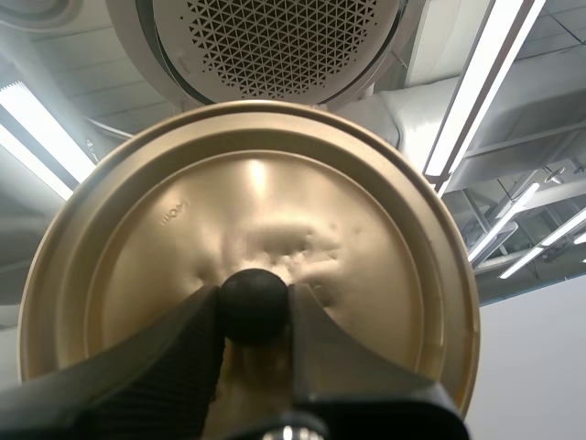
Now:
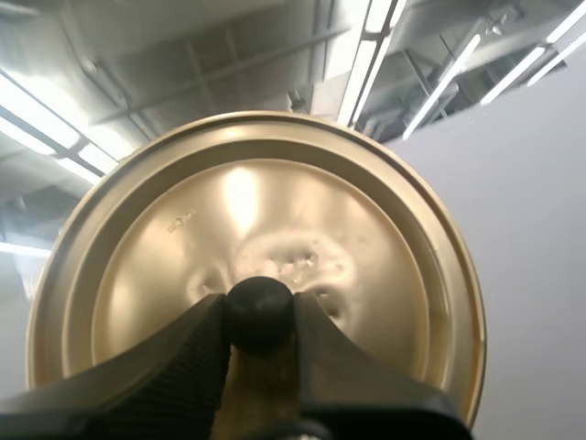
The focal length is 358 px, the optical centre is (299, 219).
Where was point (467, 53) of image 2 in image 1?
[526, 197]
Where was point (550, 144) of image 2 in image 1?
out of view
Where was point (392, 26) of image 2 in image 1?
[451, 172]
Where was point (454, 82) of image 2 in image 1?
[513, 221]
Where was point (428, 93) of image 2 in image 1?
[485, 229]
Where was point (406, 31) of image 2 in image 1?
[464, 175]
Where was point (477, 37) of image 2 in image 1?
[536, 184]
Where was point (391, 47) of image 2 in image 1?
[449, 187]
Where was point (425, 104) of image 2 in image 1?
[483, 239]
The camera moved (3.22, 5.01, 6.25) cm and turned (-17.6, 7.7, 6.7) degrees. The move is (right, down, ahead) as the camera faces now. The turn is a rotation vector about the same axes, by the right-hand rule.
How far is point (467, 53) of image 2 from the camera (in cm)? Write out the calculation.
In image 1: (526, 197)
Lens distortion: small
With the camera's turn undone = (526, 197) rotated by (17.6, -7.7, -6.7) degrees = (467, 62)
Parallax in y = 62 - 53 = 9 px, too small to triangulate
Depth by eye: about 268.5 cm
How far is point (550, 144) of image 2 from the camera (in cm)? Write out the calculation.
In image 1: out of view, so can't triangulate
Depth by eye: about 41.9 cm
